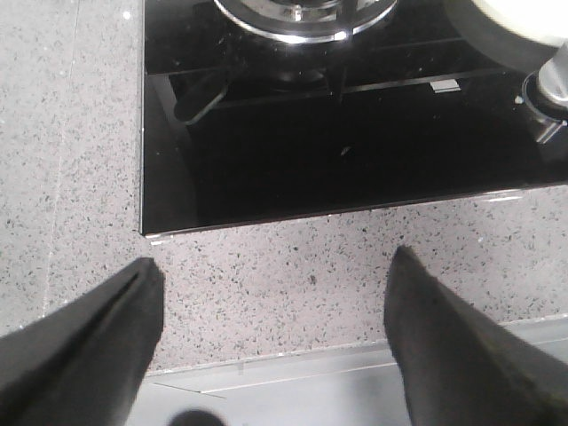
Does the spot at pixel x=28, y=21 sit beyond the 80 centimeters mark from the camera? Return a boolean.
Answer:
False
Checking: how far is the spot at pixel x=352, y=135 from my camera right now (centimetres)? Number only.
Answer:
32.2
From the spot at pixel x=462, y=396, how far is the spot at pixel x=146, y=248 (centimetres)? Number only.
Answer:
24.5
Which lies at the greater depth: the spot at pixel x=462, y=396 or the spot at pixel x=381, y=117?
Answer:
spot at pixel x=381, y=117
